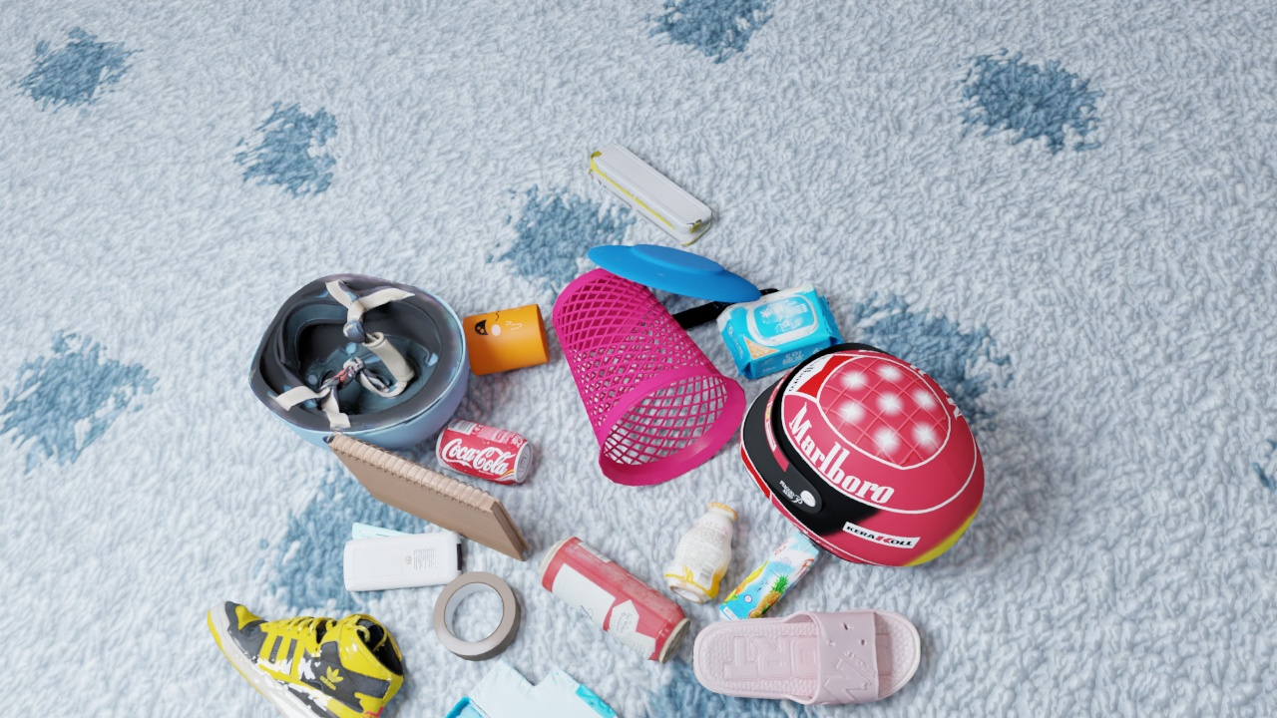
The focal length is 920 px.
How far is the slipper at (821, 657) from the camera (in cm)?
93.5
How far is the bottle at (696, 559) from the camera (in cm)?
102.1
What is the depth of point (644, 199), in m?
1.292
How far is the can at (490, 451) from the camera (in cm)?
111.0
